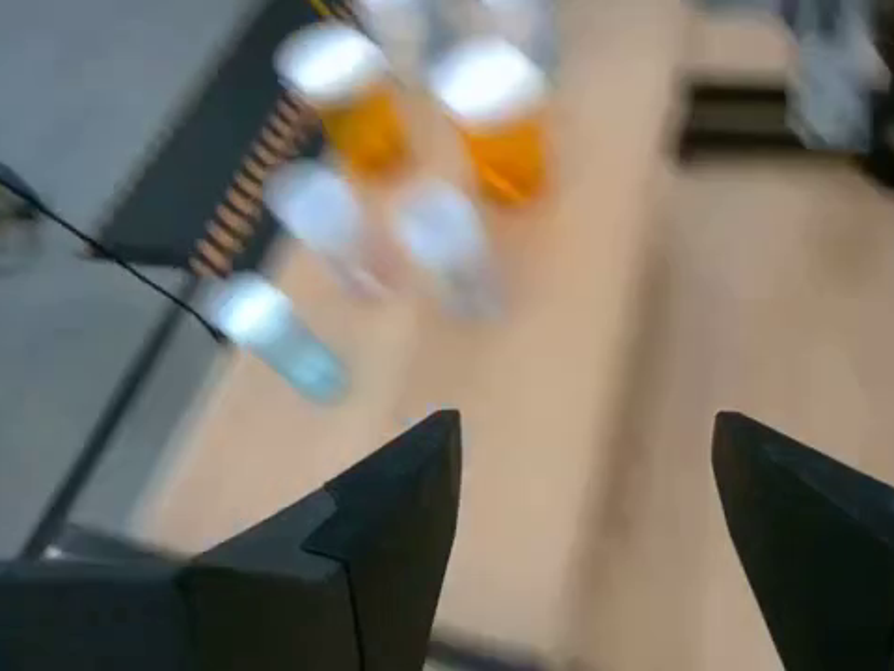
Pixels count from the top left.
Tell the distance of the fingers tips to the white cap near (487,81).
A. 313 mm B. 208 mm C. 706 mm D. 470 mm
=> B
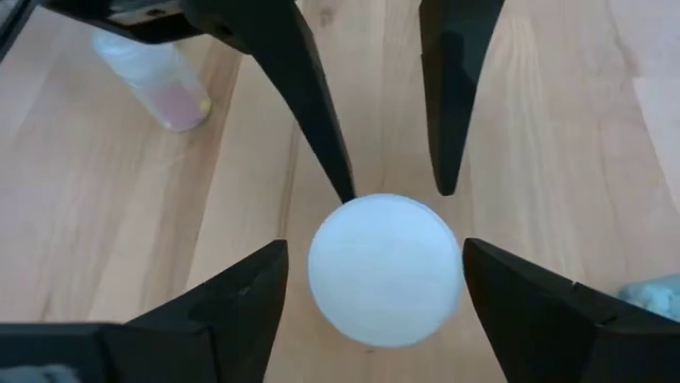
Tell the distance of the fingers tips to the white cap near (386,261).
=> 12 mm.
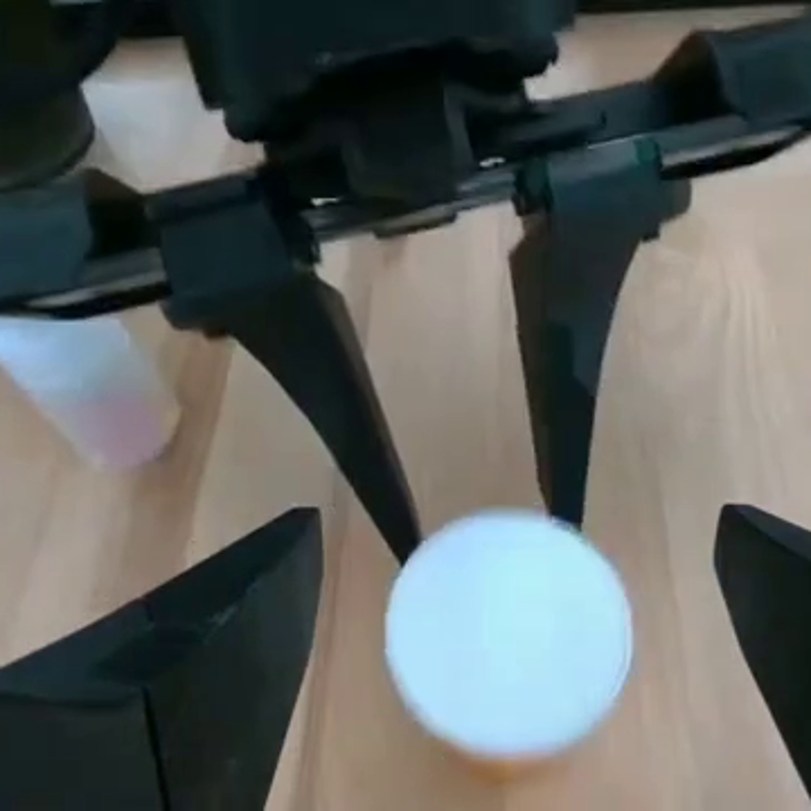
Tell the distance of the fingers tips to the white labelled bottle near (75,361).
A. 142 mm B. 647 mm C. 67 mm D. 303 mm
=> A
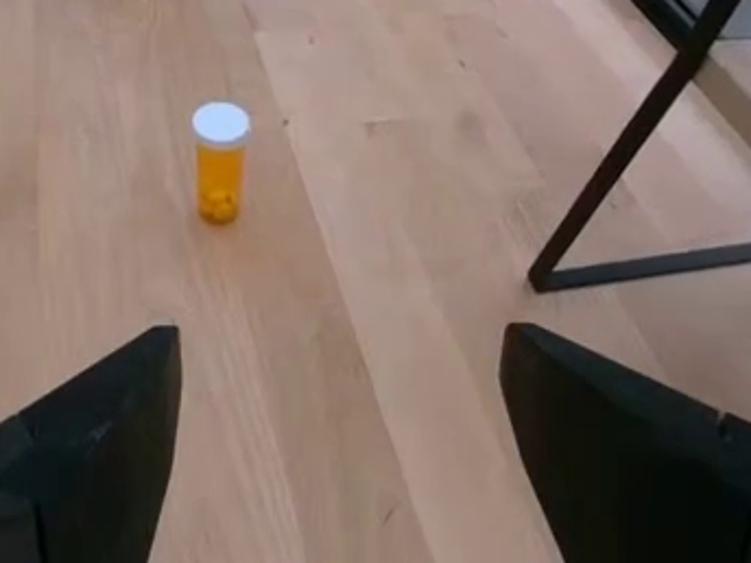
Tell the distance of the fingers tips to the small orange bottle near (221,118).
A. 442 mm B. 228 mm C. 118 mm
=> B
